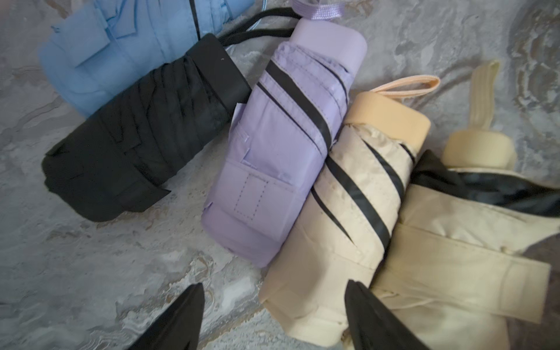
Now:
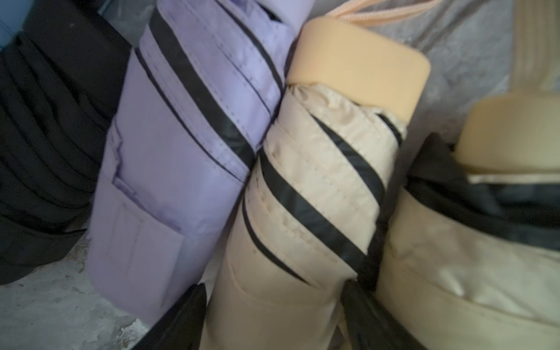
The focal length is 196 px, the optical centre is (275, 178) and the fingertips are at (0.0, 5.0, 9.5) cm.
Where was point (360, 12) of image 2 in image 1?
[389, 90]
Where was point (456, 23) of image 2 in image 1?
[440, 92]
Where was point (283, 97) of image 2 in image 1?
[343, 127]
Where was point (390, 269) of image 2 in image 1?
[400, 231]
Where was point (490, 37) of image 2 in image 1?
[460, 103]
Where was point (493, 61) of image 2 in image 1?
[461, 116]
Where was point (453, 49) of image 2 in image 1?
[439, 106]
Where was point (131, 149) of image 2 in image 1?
[257, 141]
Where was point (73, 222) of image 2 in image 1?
[165, 182]
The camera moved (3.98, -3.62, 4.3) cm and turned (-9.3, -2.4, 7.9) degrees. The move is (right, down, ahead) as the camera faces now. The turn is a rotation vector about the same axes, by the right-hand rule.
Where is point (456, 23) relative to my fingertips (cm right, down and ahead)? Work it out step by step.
Same point in image 1: (440, 92)
Lens distortion: small
With the camera's turn undone = (440, 92) rotated by (9.3, 2.4, -7.9) degrees = (455, 20)
Shift in y = 20 - 23 = -3 px, too small to triangulate
Estimated depth ≈ 8.7 cm
Right of the camera ≈ 8.0 cm
Down from the camera ≈ -6.5 cm
From the fingertips = (right, down, depth) - fingertips = (8.0, -6.5, 8.7) - (0.0, 5.0, 9.5) = (8.0, -11.5, -0.8) cm
Between the fingers? no
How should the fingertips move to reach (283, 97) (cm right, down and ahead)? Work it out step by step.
Same point in image 1: (343, 127)
Lens distortion: small
With the camera's turn undone = (343, 127) rotated by (9.3, 2.4, -7.9) degrees = (346, 80)
Shift in x = 346 - 283 = 63 px
Pixels from centre = 346 - 275 = 71 px
Depth = (focal length × move right - pixels from centre × move ahead) / shift = (196 × 3.98 - 71 × 4.3) / 63 = (780.08 - 305.3) / 63 = 474.78 / 63 = 7.5 cm
Right of the camera ≈ 0.3 cm
Down from the camera ≈ -2.9 cm
From the fingertips = (right, down, depth) - fingertips = (0.3, -2.9, 7.5) - (0.0, 5.0, 9.5) = (0.3, -7.9, -2.0) cm
Between the fingers? no
